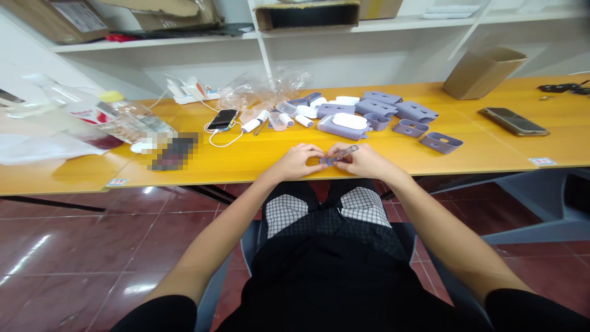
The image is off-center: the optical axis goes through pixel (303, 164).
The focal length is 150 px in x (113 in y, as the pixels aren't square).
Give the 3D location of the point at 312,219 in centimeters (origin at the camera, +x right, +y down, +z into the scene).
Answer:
(2.7, 21.0, 42.1)

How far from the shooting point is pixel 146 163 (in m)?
0.370

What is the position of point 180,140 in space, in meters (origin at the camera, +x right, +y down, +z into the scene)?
(-0.355, -0.093, 0.424)

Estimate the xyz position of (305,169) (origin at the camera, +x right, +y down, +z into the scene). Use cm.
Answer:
(0.4, 1.5, 31.7)

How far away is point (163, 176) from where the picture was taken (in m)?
0.376

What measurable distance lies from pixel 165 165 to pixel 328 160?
0.438m

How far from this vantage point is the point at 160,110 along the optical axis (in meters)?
0.600

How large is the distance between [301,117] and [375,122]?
0.225 metres

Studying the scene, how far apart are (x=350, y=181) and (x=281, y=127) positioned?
396 mm

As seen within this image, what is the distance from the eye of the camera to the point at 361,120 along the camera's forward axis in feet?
1.283

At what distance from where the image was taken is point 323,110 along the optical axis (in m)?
0.469

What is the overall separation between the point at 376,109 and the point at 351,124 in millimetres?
155

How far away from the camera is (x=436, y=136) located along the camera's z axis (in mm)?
394

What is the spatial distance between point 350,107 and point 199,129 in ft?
1.710

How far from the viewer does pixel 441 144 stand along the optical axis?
0.364 metres

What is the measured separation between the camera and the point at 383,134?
0.428 m

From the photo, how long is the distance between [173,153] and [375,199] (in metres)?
0.631

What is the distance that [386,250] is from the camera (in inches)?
13.31
